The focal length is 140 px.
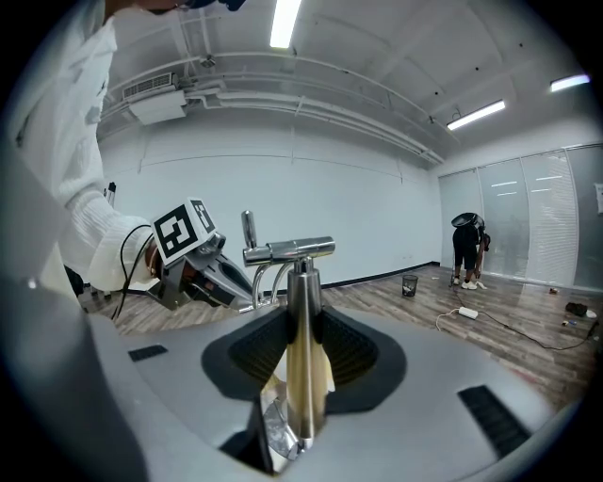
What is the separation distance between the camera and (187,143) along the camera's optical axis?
5.835 feet

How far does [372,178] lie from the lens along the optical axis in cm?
265.9

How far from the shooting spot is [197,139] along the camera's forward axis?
1.822m

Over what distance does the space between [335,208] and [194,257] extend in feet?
8.063

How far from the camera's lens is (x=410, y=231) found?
2.931 meters

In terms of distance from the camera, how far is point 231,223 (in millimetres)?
2040

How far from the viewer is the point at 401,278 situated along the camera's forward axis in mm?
2533

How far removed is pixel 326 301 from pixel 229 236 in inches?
68.40

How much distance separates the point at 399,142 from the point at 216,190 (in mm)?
3658

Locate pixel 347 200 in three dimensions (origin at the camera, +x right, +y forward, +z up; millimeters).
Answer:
(812, 2498, 684)

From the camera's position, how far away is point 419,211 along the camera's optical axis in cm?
302.8

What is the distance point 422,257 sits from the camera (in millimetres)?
3071

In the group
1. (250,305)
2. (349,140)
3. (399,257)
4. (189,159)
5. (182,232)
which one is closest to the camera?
(182,232)

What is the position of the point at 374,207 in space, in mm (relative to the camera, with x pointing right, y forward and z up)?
(1444, 2656, 618)

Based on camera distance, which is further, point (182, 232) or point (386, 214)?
point (386, 214)

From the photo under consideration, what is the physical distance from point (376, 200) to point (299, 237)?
1781 mm

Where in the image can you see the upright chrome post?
(300, 274)

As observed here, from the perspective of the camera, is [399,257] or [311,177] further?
[399,257]
